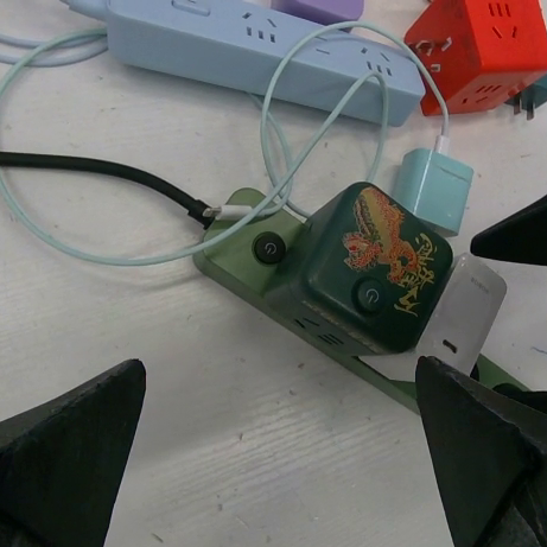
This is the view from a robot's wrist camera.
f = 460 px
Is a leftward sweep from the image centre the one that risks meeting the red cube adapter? no
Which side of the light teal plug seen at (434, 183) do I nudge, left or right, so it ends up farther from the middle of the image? left
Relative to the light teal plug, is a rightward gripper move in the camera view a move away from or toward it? toward
